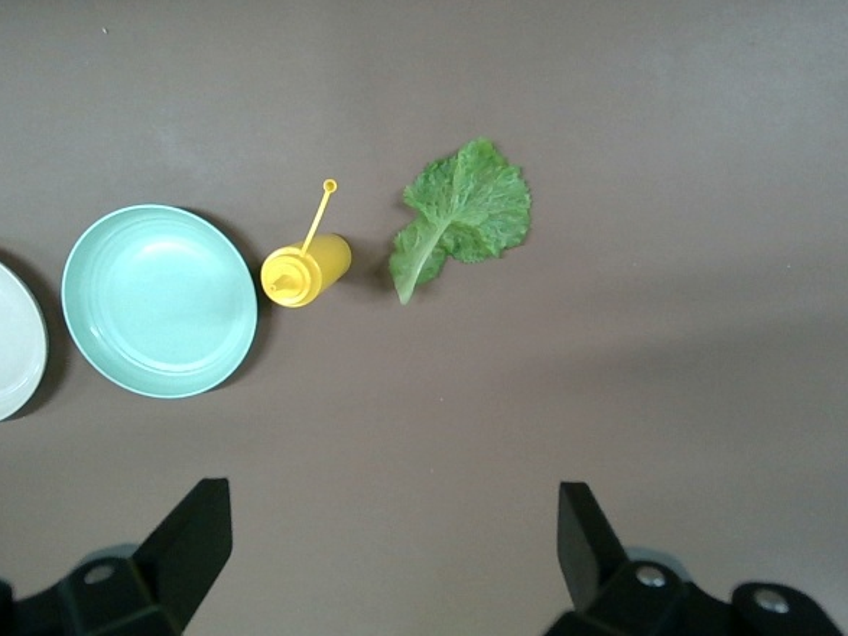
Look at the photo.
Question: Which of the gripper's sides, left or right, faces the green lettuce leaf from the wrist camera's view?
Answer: Right

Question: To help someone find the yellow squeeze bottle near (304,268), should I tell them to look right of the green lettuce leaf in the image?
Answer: No

